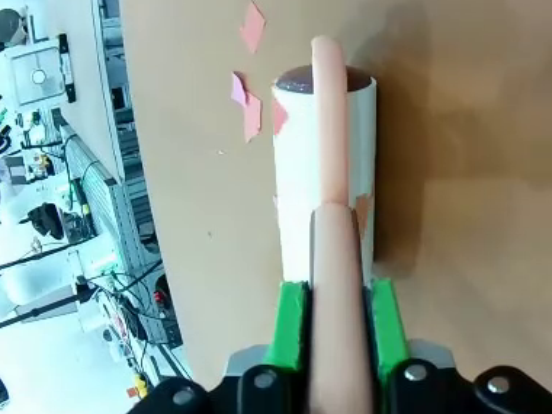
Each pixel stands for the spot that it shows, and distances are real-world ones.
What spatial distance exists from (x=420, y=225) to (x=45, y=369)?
13.668ft

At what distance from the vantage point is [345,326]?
132 millimetres

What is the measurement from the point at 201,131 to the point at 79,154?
164.6cm

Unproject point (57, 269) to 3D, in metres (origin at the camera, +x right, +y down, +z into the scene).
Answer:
(-0.690, 0.196, 1.559)

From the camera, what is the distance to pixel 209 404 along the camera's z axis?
10.8cm

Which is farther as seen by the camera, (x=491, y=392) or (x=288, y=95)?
(x=288, y=95)

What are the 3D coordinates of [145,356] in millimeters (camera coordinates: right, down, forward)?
(-459, 515, 1752)

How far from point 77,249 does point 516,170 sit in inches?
62.99

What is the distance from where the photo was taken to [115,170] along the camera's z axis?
1.482 metres

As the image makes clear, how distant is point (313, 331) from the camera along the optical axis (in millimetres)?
134

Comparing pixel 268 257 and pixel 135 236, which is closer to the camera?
pixel 268 257

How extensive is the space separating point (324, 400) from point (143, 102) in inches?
19.36

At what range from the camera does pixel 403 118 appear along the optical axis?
8.61 inches

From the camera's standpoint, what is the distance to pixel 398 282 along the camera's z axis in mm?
253

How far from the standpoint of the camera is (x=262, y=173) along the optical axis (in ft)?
1.154

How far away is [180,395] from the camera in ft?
0.360

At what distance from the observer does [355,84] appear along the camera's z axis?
212mm

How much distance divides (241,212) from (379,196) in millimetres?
169

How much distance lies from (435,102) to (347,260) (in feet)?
0.275

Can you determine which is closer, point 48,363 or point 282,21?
point 282,21

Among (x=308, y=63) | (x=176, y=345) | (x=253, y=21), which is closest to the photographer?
(x=308, y=63)

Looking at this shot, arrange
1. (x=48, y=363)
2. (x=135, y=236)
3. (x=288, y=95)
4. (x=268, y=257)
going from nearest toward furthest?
1. (x=288, y=95)
2. (x=268, y=257)
3. (x=135, y=236)
4. (x=48, y=363)

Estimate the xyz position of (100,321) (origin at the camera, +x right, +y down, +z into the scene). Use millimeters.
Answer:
(-951, 612, 2700)
